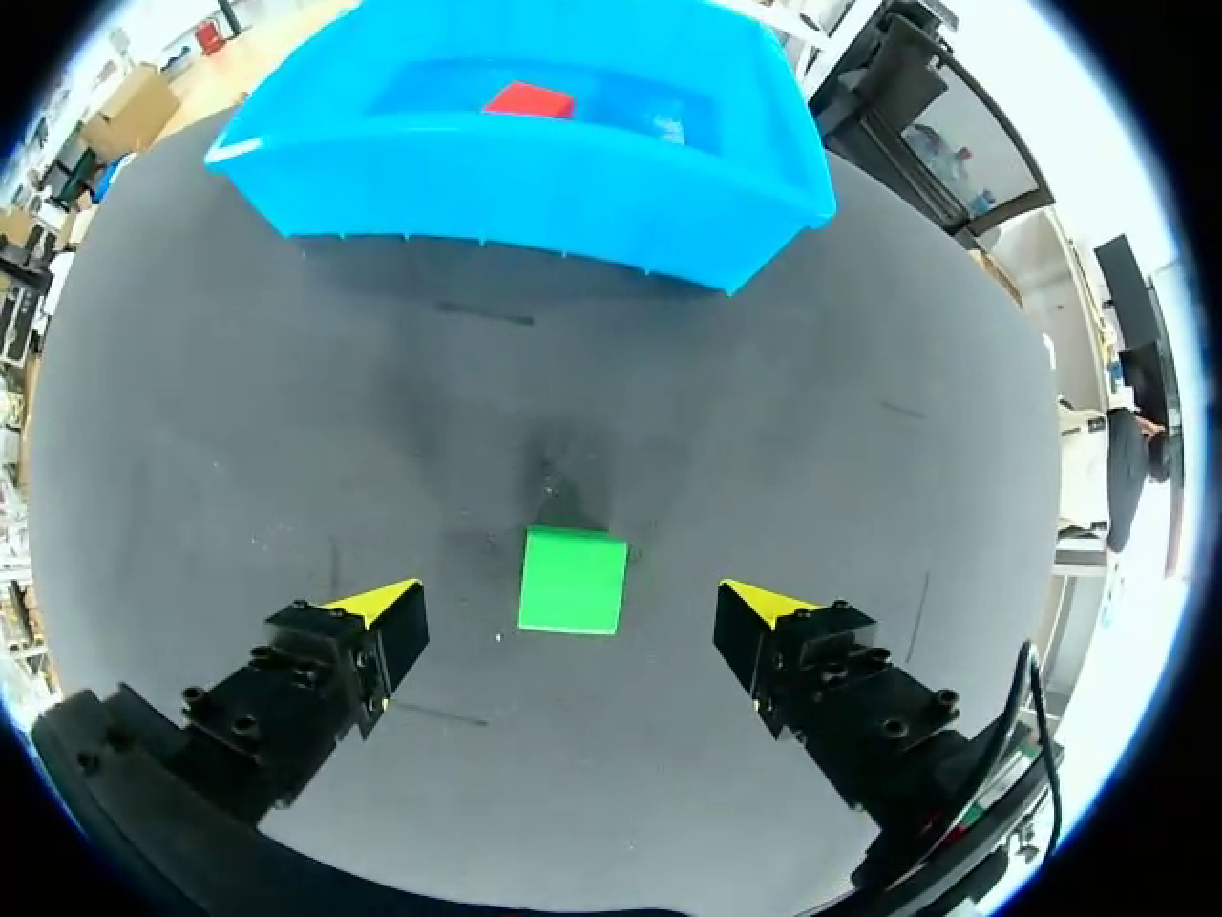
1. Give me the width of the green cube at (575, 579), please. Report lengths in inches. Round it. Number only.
1
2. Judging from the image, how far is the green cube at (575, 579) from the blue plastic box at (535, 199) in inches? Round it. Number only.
5
